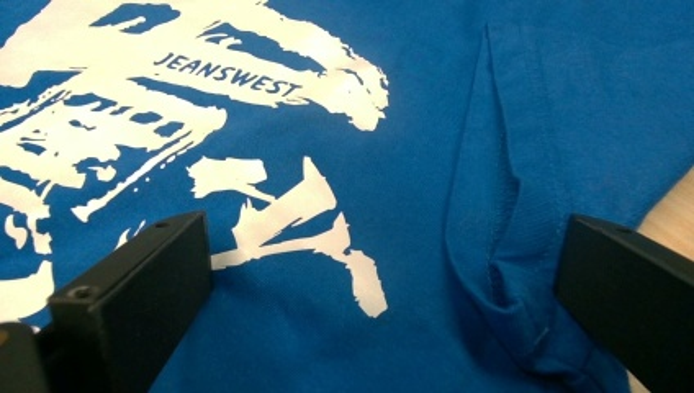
The photo places the surface at column 159, row 64 at a depth of 13.2cm.
Of the folded sleeve at column 508, row 271 and the surface at column 377, row 99, the one farther from the camera is the surface at column 377, row 99.
In this image, the depth of the surface at column 218, row 225 is roughly 9.9cm.
The distance from the camera to the surface at column 387, row 357 is 7.2cm.
Between the surface at column 251, row 290 and the surface at column 17, row 115, the one lying at greater depth is the surface at column 17, row 115.
A string stretched from the surface at column 251, row 290 to the folded sleeve at column 508, row 271 would measure 5.8cm.
The scene depth at the surface at column 450, row 99 is 11.2cm.
